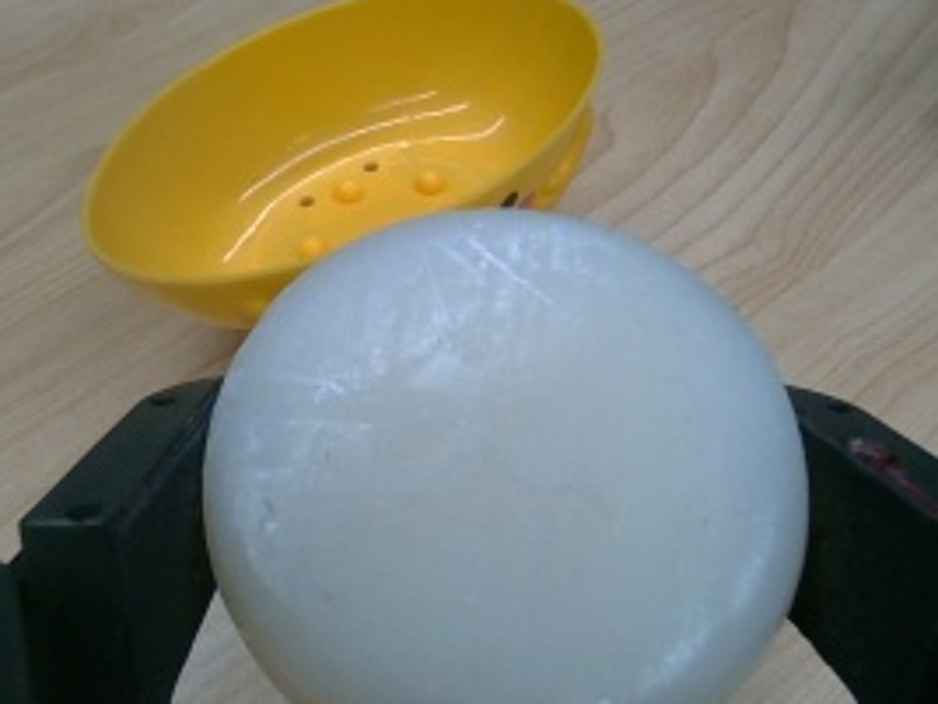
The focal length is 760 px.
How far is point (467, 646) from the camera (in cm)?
6.9
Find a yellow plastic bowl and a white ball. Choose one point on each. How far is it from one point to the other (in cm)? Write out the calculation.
Yellow plastic bowl: pixel (390, 113), depth ≈ 20.2 cm
White ball: pixel (509, 464), depth ≈ 7.4 cm
Gap across the image ≈ 8.1 cm
Depth gap = 20.2 − 7.4 = 12.8 cm
Straight-line distance = √(gap across the image² + depth gap²) = √(8.1² + 12.8²) = 15.1 cm
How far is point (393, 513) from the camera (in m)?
0.073
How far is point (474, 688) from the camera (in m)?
0.068
